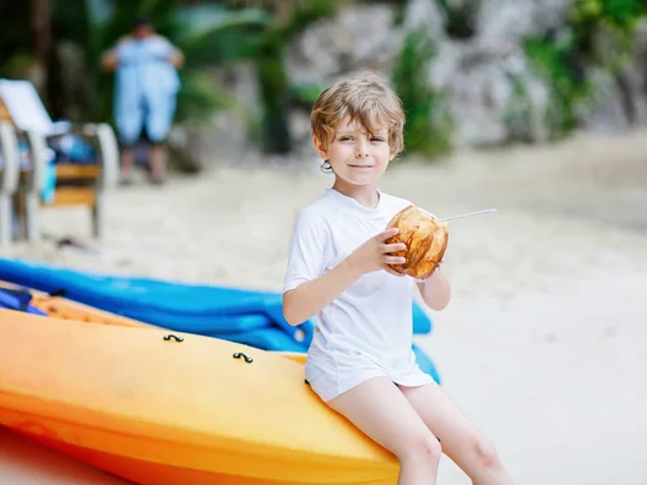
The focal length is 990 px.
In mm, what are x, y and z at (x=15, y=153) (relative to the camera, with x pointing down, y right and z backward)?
(-543, -1884, -6100)

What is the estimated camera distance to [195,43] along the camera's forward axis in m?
11.8

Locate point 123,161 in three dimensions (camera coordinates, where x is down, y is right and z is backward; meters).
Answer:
(-0.88, -2.17, -10.81)

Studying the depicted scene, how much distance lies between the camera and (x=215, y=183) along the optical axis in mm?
10900

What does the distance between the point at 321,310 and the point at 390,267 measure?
0.70 feet

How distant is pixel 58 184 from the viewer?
8.13 meters

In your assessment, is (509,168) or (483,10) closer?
(509,168)

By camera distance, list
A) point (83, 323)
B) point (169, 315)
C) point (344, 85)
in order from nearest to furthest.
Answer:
1. point (344, 85)
2. point (83, 323)
3. point (169, 315)

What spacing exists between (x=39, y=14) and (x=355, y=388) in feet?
33.6

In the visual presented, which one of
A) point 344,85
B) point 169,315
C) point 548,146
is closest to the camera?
point 344,85

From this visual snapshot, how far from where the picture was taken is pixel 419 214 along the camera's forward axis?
81.6 inches

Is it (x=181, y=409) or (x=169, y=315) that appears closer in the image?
(x=181, y=409)

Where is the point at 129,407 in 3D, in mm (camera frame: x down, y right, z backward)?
(374, -441, -2262)

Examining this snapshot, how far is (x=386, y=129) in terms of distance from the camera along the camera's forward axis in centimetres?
216

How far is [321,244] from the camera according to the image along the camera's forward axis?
2.15 metres

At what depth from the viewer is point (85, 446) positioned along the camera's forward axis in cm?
235

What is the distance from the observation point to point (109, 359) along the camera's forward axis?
2.40 m

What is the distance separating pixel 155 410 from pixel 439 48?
1152cm

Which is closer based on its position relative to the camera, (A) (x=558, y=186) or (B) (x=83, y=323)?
(B) (x=83, y=323)

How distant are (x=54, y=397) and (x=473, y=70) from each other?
11.7 metres

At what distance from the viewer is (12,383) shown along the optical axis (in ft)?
7.83

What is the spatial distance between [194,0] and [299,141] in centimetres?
271

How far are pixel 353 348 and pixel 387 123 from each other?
0.49m
